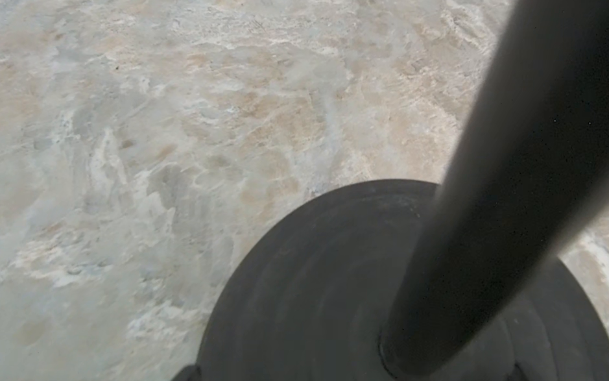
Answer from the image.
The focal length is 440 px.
<question>Give me the depth of point x=233, y=75.</question>
<answer>207mm</answer>
<question>Compare point x=160, y=126 with point x=122, y=341: which one is closer to the camera?</question>
<answer>Point x=122, y=341</answer>
<question>Measure point x=103, y=286 to point x=233, y=75, straight line.</question>
<answer>100mm</answer>
